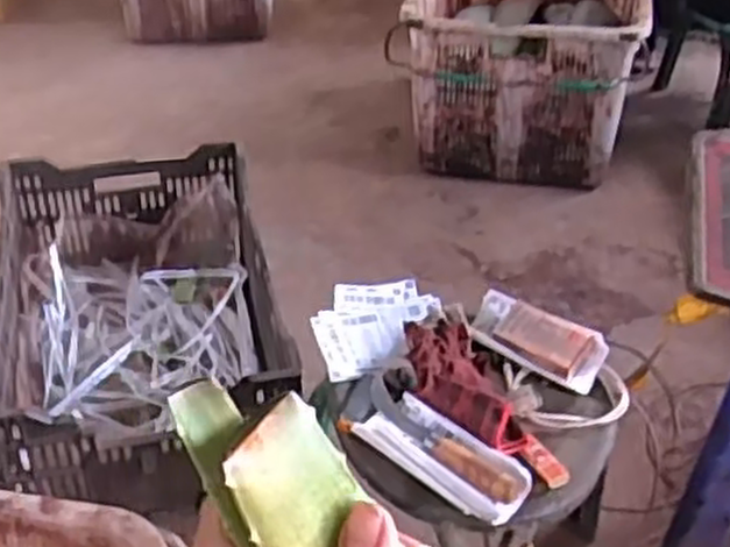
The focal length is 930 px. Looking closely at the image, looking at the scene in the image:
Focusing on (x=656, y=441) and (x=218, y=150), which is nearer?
(x=656, y=441)

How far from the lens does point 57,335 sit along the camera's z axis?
1438mm

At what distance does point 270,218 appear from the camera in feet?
6.460

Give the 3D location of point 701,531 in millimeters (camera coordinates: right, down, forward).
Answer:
(351, 269, 992)

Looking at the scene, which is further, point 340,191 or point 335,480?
point 340,191

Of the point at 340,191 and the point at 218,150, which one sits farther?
the point at 340,191

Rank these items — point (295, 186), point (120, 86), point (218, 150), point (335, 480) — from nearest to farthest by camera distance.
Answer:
point (335, 480) < point (218, 150) < point (295, 186) < point (120, 86)

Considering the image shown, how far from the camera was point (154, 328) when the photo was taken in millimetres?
1492

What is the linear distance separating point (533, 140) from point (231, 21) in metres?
1.062

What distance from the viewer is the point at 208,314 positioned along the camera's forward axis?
1526mm

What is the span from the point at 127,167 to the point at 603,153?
0.978 metres

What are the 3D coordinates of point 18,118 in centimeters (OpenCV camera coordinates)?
(-87.0, -39.0, 229.6)

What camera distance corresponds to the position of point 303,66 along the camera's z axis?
2572 mm

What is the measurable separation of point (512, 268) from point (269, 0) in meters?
1.244

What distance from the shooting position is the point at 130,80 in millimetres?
2445

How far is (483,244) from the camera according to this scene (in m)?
1.823

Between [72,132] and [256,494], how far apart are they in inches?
82.08

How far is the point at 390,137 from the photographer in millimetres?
2271

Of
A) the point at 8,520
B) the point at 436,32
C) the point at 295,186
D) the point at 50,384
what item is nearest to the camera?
the point at 8,520

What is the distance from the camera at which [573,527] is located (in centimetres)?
124.3

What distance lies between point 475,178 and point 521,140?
5.70 inches

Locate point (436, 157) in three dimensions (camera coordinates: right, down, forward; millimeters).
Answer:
(155, -254, 2051)

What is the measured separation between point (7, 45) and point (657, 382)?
2.020m
